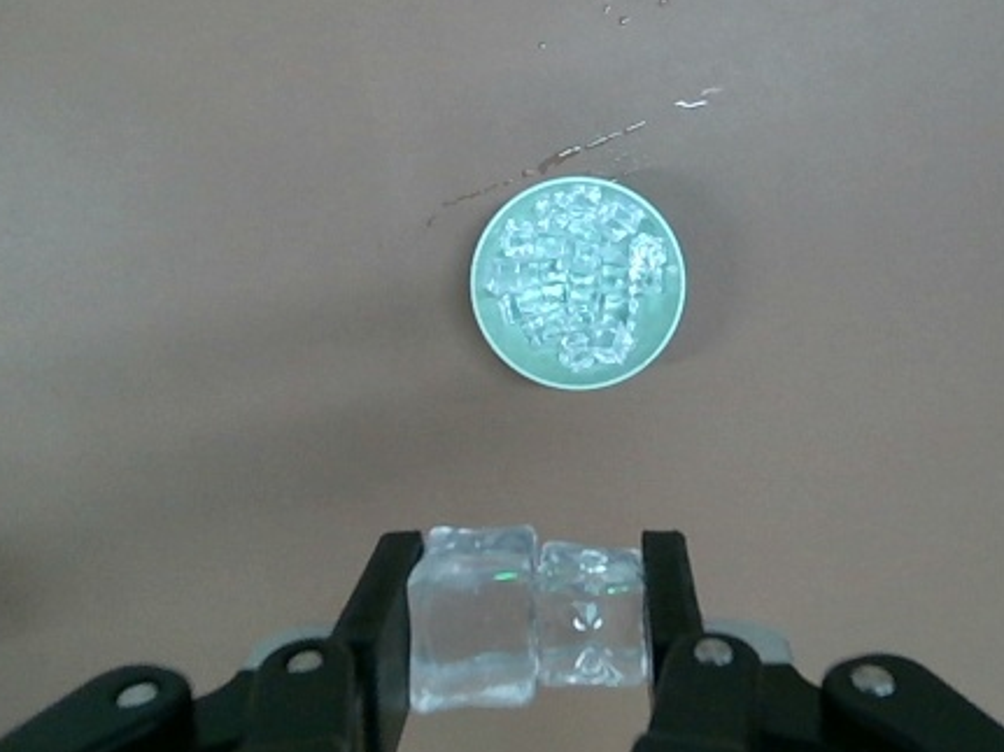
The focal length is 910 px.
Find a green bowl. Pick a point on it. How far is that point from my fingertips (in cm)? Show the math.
Where the fingertips would meet: pixel (530, 578), depth ≈ 16.4 cm
Green bowl: pixel (576, 282), depth ≈ 58.9 cm
Forward = object depth − fingertip depth = 58.9 − 16.4 = 42.5 cm
Right of the fingertips ≈ 0.2 cm
Down from the fingertips ≈ -3.9 cm
Total distance = √(forward² + right² + down²) = √(42.5² + 0.2² + (-3.9)²) = 42.7 cm
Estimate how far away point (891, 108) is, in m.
0.60
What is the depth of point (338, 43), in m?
0.60
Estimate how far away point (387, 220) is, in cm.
61.4
